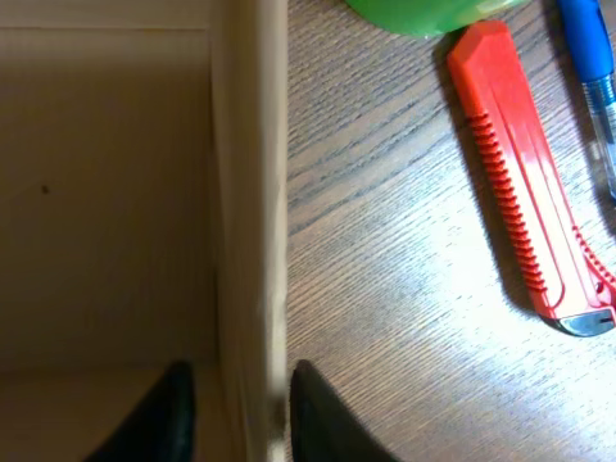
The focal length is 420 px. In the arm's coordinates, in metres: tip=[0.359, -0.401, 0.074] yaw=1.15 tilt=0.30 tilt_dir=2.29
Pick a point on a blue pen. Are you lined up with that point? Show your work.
Blue pen: pixel (587, 36)
Where the gripper would land: (222, 281)
Error right in the picture ≈ 0.144 m
Error up in the picture ≈ 0.097 m
Picture right, in the arm's axes = (cos(yaw), sin(yaw)) = (cos(1.15), sin(1.15)) = (0.408, 0.913)
Picture up, in the arm's axes = (-sin(yaw), cos(yaw)) = (-0.913, 0.408)
Move = error right × picture right + error up × picture up = 0.144 × (0.408, 0.913) + 0.097 × (-0.913, 0.408) = (-0.030, 0.171) m
Target = tip + move = (0.359, -0.401) + (-0.030, 0.171) = (0.329, -0.230) m
Length of the move = √((-0.030)² + 0.171²) = 0.174 m
Lined up (within 0.02 m)? 0.174 ≥ 0.02, so no
